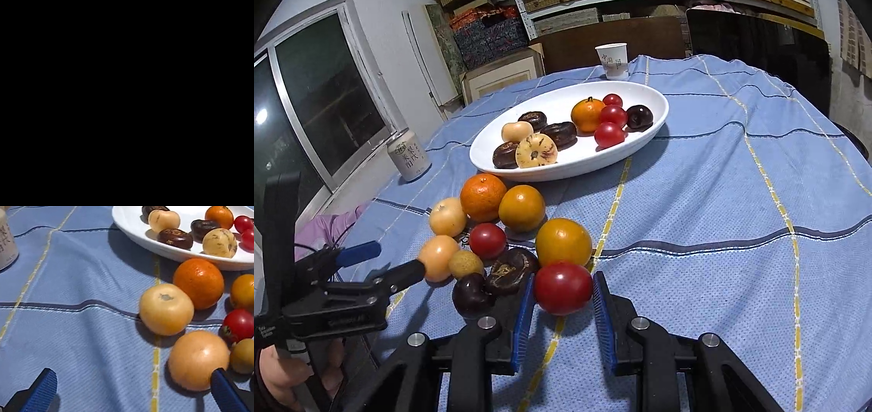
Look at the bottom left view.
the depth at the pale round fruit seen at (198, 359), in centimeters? 11.7 centimeters
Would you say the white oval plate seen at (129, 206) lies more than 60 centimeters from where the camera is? no
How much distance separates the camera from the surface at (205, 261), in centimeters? 16.3 centimeters
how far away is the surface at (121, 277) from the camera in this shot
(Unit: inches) 8.2 inches
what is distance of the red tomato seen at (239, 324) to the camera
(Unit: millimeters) 137 millimeters
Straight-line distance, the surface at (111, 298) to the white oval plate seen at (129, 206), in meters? 0.184 meters
